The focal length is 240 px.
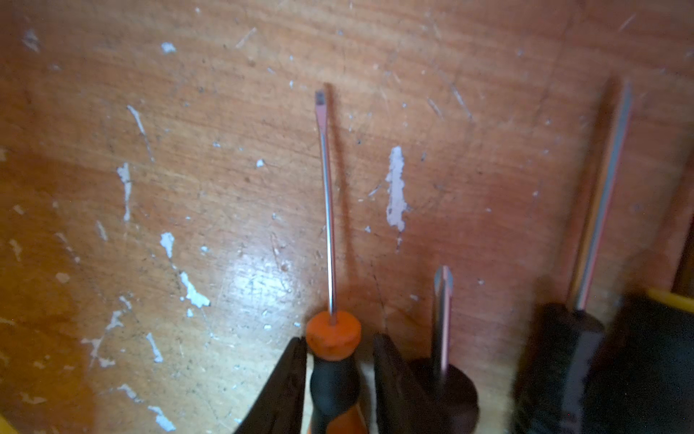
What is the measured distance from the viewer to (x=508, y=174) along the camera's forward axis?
83 millimetres

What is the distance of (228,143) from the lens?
3.41 inches

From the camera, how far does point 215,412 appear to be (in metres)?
0.11

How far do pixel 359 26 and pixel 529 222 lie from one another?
3.33 inches

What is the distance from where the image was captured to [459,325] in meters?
0.09

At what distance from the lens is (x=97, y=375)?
0.357ft

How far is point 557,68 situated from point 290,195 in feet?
0.31

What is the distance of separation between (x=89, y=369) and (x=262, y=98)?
0.14m

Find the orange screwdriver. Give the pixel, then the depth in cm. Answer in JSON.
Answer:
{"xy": [332, 336], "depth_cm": 8.4}

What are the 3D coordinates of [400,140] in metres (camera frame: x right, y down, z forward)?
(0.020, -0.023, 0.083)

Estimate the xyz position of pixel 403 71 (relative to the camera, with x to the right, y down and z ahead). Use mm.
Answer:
(21, -43, 79)

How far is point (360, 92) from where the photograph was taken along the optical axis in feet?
0.27

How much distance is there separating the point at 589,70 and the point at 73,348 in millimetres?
221

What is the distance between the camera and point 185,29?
81mm

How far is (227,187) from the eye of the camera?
0.294 ft

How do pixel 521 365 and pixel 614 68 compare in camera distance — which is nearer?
pixel 614 68
